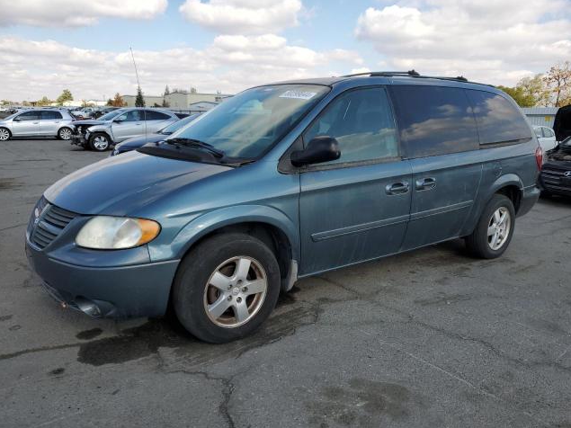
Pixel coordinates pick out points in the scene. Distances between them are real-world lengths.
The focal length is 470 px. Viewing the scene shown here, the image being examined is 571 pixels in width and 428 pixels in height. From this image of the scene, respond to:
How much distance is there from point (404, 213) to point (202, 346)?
197 centimetres

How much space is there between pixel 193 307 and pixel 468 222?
9.90 feet

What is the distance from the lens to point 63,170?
38.8ft

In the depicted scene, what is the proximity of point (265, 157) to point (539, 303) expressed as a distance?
105 inches

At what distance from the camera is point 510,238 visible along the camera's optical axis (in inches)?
208

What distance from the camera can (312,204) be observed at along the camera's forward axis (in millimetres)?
3390

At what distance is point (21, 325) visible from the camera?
3310 millimetres

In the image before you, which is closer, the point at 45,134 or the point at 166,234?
the point at 166,234

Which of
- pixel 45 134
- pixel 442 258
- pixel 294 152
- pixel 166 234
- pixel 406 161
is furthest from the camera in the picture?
pixel 45 134

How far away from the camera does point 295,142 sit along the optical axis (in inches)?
132

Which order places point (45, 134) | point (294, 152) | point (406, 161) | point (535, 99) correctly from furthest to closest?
point (535, 99) > point (45, 134) > point (406, 161) > point (294, 152)

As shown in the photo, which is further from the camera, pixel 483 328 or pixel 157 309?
pixel 483 328

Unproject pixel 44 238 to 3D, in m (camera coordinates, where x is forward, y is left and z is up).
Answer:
(3.01, 1.53, -0.16)

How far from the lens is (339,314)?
365 centimetres

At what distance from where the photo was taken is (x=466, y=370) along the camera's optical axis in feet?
9.54

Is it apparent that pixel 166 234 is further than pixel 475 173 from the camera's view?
No

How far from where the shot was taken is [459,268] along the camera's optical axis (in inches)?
190

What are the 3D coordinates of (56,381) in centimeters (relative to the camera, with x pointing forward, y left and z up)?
(266, 129, -94)

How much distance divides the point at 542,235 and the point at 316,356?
187 inches

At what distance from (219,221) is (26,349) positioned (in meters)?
1.47

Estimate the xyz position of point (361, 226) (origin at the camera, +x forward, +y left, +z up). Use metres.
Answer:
(3.71, -0.60, -0.10)

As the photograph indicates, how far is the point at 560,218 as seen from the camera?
7.52 metres

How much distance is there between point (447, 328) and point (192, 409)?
6.45 ft
